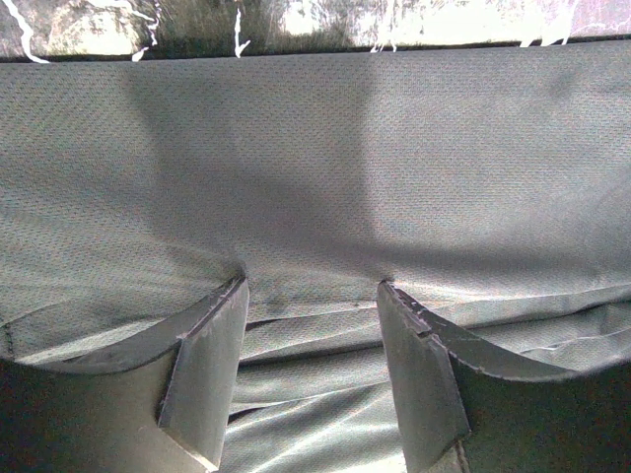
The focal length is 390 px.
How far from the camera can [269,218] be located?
0.140 m

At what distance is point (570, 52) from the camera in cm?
12.7

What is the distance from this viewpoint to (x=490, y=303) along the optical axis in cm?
19.7

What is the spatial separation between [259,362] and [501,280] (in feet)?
0.399

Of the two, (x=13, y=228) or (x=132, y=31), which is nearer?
(x=132, y=31)

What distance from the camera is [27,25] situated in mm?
95

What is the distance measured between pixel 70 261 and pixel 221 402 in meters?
0.072

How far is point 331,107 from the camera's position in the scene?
0.122 metres

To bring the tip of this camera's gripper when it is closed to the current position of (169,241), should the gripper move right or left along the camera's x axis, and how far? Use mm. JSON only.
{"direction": "left", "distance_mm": 50}

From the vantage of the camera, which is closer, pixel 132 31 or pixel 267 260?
pixel 132 31

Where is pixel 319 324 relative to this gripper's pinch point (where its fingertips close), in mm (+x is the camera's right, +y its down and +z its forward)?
(3, 19, 26)

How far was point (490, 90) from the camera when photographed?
129 mm

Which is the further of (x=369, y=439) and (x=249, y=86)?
(x=369, y=439)

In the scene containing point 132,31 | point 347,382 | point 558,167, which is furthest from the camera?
point 347,382

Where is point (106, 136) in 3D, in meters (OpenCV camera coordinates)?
(-0.063, -0.031, 0.114)

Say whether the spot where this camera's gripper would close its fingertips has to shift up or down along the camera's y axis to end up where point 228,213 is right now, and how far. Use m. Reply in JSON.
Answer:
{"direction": "up", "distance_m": 0.029}

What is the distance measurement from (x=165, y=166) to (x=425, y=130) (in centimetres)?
8.8

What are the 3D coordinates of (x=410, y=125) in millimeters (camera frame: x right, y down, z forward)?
(32, -39, 131)

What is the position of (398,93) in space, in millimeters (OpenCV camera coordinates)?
(26, -47, 124)

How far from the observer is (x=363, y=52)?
0.377 feet

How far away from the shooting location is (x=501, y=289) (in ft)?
0.591

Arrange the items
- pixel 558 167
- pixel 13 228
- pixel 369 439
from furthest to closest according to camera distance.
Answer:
pixel 369 439
pixel 558 167
pixel 13 228

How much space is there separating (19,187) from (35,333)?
0.189ft

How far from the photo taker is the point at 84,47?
0.100m

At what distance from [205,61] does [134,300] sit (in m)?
0.093

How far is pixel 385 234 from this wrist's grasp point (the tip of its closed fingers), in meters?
0.037

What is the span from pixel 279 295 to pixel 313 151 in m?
0.064
